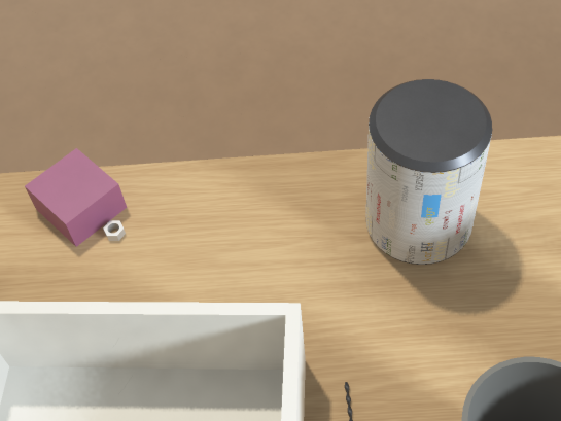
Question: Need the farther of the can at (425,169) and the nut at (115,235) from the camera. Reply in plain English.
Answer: Of the pair the can at (425,169) and the nut at (115,235), the one farther out is the nut.

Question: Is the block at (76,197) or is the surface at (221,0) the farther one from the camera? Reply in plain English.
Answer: Of the block at (76,197) and the surface at (221,0), the one sitting further away is the surface at (221,0).

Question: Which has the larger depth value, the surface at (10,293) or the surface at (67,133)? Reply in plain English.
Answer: Of the surface at (10,293) and the surface at (67,133), the camera is farther from the surface at (67,133).

